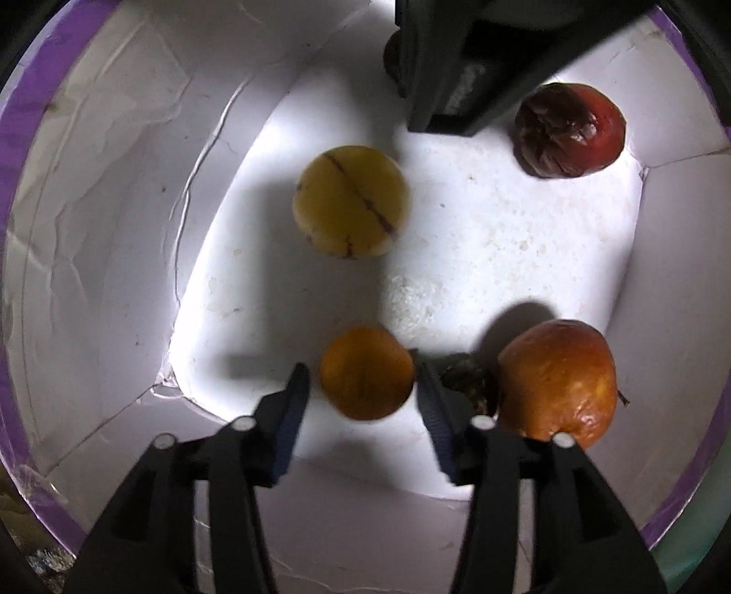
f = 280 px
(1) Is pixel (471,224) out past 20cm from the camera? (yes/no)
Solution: No
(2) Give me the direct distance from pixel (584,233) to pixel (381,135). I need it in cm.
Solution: 12.5cm
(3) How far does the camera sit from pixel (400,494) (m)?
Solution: 0.135m
